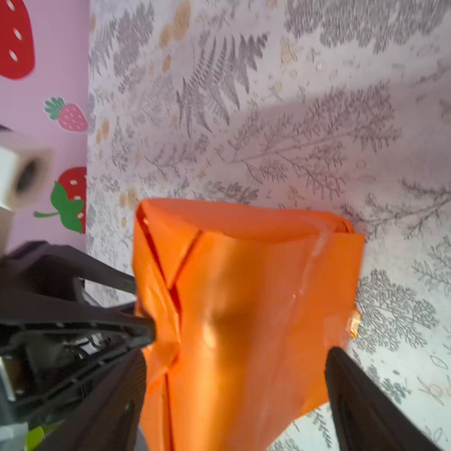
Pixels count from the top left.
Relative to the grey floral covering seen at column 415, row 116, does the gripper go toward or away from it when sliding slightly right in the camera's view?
Toward
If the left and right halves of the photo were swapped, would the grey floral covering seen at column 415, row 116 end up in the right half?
No
